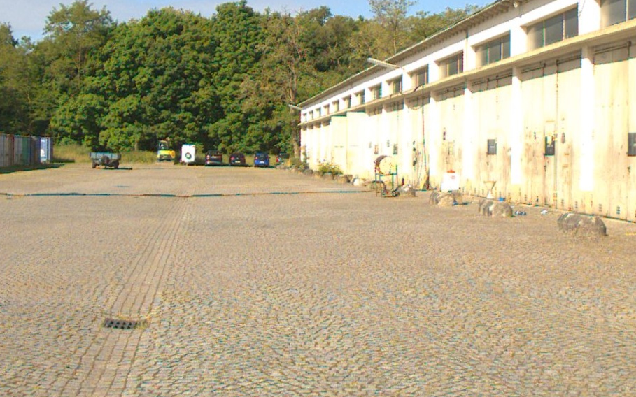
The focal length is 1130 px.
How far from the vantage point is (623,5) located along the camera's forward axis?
24.4 metres

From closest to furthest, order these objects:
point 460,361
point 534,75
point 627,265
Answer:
point 460,361, point 627,265, point 534,75

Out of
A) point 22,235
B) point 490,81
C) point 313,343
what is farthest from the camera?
point 490,81

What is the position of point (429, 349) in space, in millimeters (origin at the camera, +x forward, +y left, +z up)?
(8900, -872, -1122)

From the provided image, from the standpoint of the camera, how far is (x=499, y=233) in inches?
802

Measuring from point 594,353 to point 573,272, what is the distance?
553 cm

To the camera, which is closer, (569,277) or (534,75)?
(569,277)

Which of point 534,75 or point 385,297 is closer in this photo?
point 385,297

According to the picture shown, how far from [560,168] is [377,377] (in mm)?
21796

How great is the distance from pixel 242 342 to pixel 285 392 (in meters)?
2.01

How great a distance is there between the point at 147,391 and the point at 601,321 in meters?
4.50

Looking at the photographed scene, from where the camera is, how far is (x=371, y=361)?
8.42m

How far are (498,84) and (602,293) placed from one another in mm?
23273

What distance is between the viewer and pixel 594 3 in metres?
25.9

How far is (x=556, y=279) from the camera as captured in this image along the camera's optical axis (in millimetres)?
13399

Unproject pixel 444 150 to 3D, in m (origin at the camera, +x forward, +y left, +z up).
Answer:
(42.57, -4.76, 1.73)

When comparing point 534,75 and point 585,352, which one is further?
point 534,75

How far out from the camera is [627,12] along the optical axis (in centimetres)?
2414

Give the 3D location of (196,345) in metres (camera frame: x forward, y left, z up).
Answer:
(9.36, 1.01, -1.16)

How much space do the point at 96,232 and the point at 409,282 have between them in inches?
380

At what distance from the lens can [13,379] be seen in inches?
300

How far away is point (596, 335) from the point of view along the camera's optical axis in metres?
9.31

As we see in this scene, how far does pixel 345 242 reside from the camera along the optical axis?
19.0m
